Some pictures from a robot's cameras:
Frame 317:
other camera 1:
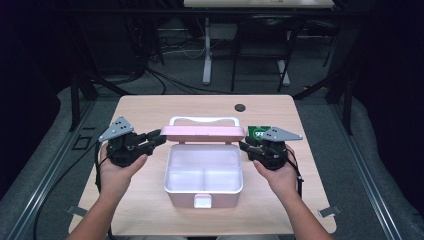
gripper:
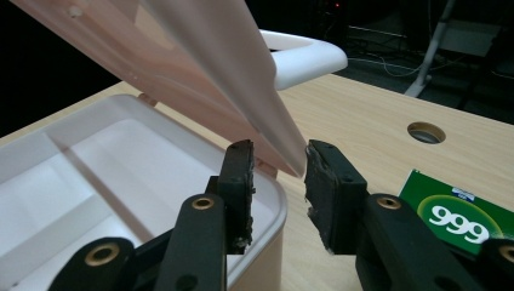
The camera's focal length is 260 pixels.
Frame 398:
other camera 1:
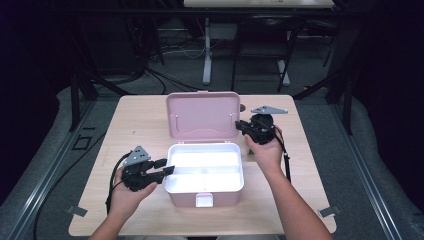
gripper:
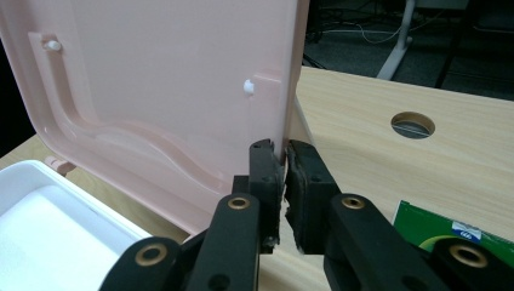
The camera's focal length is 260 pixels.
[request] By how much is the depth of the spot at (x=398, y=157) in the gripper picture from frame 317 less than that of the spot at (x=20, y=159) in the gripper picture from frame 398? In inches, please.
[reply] 2.8
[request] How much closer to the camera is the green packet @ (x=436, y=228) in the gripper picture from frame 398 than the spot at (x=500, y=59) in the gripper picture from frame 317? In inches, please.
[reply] 30.0
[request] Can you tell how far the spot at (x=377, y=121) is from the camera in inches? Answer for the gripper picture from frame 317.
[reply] 15.9
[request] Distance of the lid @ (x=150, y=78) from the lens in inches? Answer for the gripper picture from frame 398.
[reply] 7.1
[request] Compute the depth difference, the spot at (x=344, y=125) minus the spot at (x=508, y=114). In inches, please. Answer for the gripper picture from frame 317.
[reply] -37.5
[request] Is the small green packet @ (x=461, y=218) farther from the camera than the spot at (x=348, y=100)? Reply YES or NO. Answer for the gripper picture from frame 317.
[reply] NO
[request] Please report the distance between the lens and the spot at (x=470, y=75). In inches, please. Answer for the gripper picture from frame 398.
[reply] 50.3
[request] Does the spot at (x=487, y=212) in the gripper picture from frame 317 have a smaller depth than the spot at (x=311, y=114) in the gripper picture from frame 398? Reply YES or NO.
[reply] YES
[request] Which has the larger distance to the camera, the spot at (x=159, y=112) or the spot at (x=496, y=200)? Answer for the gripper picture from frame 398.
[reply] spot at (x=496, y=200)
